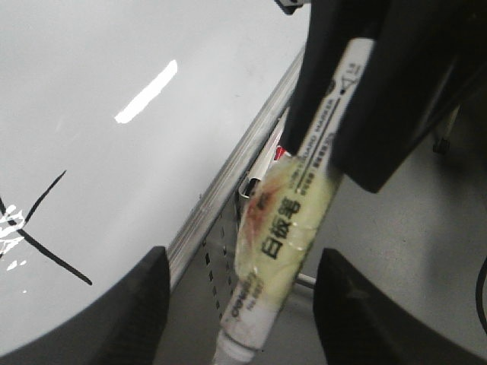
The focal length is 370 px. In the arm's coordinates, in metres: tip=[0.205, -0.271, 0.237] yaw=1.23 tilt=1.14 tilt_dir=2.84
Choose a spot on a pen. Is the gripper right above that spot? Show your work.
Pen: at (281, 229)
Going straight down, the gripper lands at: (242, 273)
Error right in the image ≈ 0.013 m
Error up in the image ≈ 0.009 m
Image right, in the arm's axes = (cos(yaw), sin(yaw)) = (cos(1.23), sin(1.23)) = (0.334, 0.942)
Image up, in the arm's axes = (-sin(yaw), cos(yaw)) = (-0.942, 0.334)
Move = error right × image right + error up × image up = 0.013 × (0.334, 0.942) + 0.009 × (-0.942, 0.334) = (-0.004, 0.015) m
Target = tip + move = (0.205, -0.271) + (-0.004, 0.015) = (0.201, -0.256) m
Distance to move = √((-0.004)² + 0.015²) = 0.016 m
Lined up (within 0.02 m)? 0.016 < 0.02, so yes
